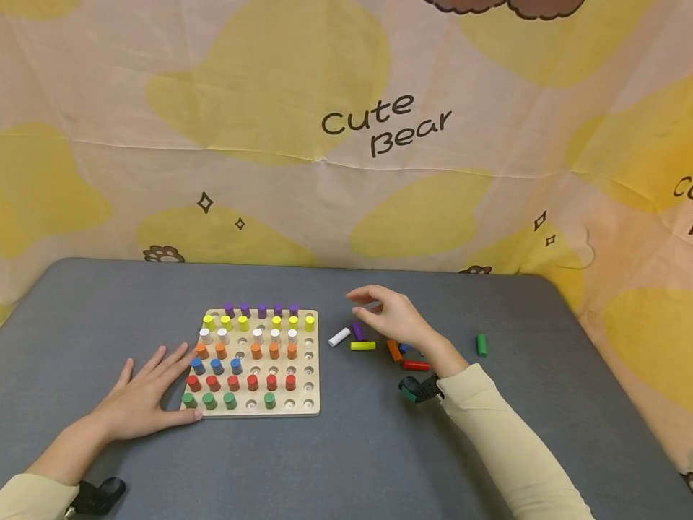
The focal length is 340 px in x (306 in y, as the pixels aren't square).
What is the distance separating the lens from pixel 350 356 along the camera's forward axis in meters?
0.561

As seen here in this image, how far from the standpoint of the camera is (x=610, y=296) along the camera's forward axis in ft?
1.951

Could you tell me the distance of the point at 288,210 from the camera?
1.905ft

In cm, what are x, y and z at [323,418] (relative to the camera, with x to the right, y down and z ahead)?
(-3.3, 24.9, 48.3)

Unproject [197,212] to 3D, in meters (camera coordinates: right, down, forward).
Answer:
(-0.254, -0.091, 0.570)

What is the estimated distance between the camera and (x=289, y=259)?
0.670 m

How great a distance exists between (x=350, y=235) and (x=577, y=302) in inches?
18.88

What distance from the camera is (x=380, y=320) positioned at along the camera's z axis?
0.485 meters

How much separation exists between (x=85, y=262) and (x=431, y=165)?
2.205 feet

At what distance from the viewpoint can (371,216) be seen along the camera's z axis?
585 mm

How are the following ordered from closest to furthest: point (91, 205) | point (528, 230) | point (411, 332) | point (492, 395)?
point (492, 395), point (411, 332), point (91, 205), point (528, 230)

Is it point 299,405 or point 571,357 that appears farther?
point 571,357

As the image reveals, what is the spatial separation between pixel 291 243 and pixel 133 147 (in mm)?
293

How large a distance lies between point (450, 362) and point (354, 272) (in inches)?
12.82

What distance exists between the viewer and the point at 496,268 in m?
0.748

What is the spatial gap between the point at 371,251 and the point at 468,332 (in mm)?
240

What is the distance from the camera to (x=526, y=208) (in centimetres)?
63.9

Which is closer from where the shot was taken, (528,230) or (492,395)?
(492,395)

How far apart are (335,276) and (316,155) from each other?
0.949 ft

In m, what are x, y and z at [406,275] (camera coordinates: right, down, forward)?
(0.126, 0.036, 0.723)

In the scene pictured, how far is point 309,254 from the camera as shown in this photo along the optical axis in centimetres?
65.8

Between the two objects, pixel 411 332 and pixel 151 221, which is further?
pixel 151 221

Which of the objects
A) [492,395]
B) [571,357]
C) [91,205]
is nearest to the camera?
[492,395]
